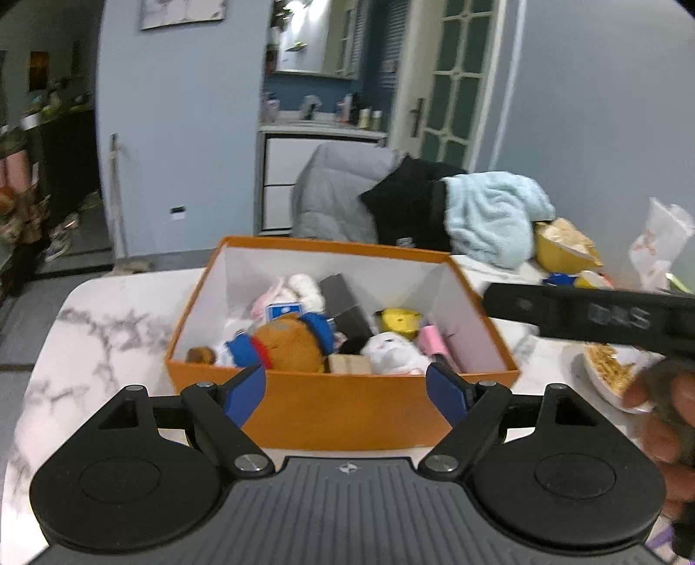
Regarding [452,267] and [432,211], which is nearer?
[452,267]

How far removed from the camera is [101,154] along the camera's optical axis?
1105 mm

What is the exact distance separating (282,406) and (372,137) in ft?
5.698

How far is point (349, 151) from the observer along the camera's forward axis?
81.2cm

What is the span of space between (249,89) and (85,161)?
1961 millimetres

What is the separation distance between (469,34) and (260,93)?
100.4 cm

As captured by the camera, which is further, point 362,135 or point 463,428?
point 362,135

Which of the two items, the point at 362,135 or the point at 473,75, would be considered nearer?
the point at 473,75

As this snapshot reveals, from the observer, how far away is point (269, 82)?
1638mm

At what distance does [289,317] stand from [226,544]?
0.247 meters

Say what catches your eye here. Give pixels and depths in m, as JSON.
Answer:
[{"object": "orange box", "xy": [348, 400], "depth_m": 0.214}, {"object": "brown plush", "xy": [289, 343], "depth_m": 0.246}, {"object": "yellow toy", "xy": [398, 320], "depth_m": 0.391}]

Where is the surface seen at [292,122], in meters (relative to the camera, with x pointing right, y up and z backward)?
(-0.311, 0.935, -1.630)

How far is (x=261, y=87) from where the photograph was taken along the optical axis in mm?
1271

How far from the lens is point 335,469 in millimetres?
58

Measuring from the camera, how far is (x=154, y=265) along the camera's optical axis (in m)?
1.505

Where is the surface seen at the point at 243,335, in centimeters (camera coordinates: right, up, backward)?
(-8.5, -3.7, -25.0)

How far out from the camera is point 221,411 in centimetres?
7.9

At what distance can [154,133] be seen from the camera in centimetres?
118.4
